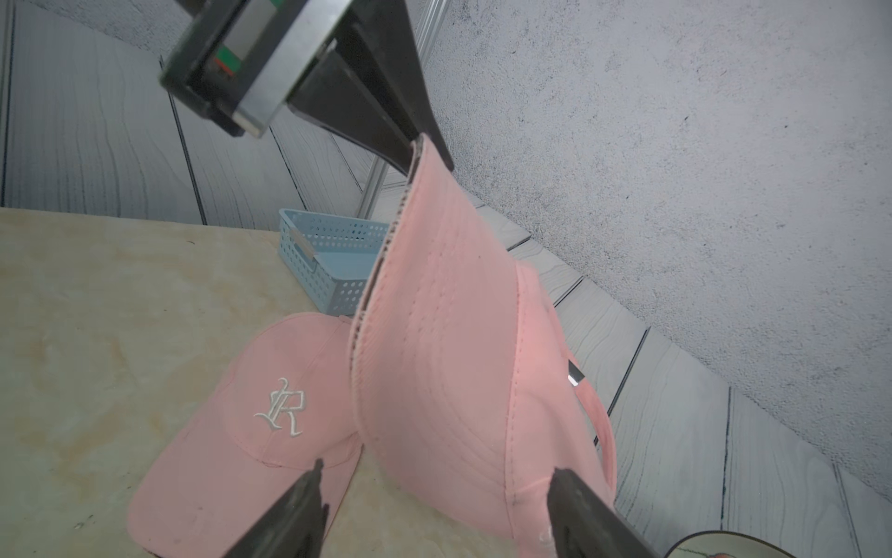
If each object's y is its pixel distance from the top edge of the image, which is nearer zero, the brim at column 206, row 493 or the reversed white logo at column 280, row 396?
the reversed white logo
If the reversed white logo at column 280, row 396 slid straight toward the gripper, which way would it move across this image, right or left?
right
If the brim at column 206, row 493 slid a bit rightward in the camera's view, would the room between it and the gripper become smaller or larger?
smaller
